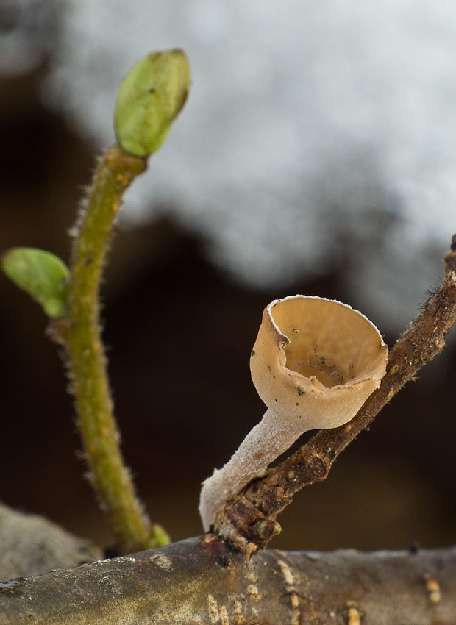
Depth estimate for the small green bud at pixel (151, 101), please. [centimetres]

6.4 centimetres from the camera.

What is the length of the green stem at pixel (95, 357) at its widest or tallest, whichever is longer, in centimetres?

Roughly 2.8 centimetres at its longest.

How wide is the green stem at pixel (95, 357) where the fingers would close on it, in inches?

Something like 0.1 inches.

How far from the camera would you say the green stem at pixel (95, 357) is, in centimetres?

Close to 7.1 centimetres.

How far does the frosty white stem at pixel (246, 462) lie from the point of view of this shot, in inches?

That's 2.3 inches.

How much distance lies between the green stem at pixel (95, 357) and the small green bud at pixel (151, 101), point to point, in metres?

I'd say 0.018 metres.

